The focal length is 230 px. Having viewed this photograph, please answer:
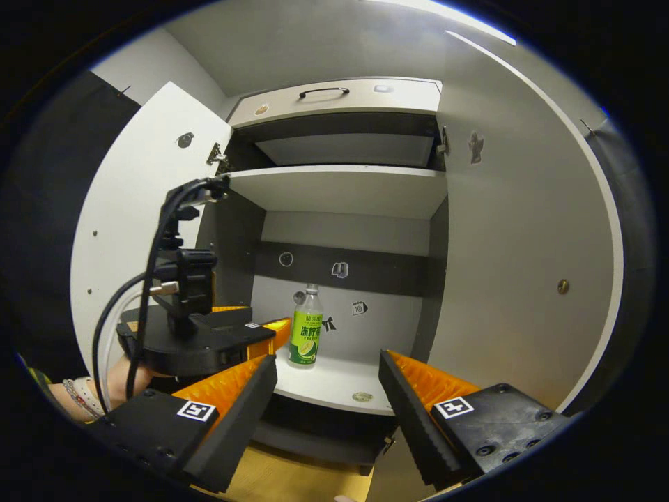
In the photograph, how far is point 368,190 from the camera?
437mm

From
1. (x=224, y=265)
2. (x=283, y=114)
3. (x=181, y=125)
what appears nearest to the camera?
(x=181, y=125)

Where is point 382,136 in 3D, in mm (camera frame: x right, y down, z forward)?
(117, -307, 453)

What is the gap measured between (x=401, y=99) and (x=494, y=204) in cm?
36.1

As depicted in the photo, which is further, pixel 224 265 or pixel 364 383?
pixel 224 265

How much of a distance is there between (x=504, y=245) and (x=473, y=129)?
153 millimetres

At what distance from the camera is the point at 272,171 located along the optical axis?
41.3 cm

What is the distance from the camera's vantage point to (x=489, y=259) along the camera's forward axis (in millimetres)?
164

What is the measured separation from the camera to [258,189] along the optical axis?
0.509 meters

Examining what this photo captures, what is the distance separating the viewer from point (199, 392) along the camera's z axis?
75mm

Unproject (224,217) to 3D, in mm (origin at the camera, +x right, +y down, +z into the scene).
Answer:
(-269, -94, 495)

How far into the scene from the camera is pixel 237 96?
133.6 centimetres

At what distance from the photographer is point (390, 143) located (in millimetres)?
478

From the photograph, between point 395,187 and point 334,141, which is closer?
point 395,187

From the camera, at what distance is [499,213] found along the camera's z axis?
148 millimetres

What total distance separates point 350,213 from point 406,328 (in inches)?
14.67

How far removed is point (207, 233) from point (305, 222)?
0.914 feet

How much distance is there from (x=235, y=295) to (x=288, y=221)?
0.287 m

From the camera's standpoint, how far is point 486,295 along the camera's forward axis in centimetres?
15.8

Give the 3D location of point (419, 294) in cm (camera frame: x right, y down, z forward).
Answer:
(21.1, 12.0, 51.1)

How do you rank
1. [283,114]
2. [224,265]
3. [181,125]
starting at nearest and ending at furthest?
[181,125] → [283,114] → [224,265]

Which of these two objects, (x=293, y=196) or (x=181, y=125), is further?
(x=293, y=196)

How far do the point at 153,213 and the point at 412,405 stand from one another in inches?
17.53
